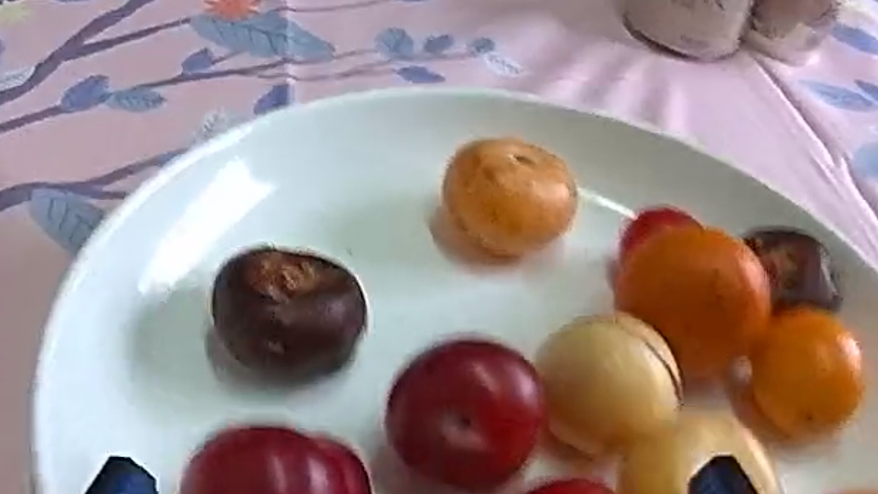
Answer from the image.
### camera to the round white plate at (x=134, y=293) distance pls
Give it in meters. Answer in JSON.
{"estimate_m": 0.222}

### camera to the dark brown fruit at (x=286, y=304) distance pls
Give it in meters. Answer in JSON.
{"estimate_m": 0.224}

### Determine whether the dark brown fruit at (x=286, y=304) is narrower than 0.02 m. Answer in JSON.
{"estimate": false}

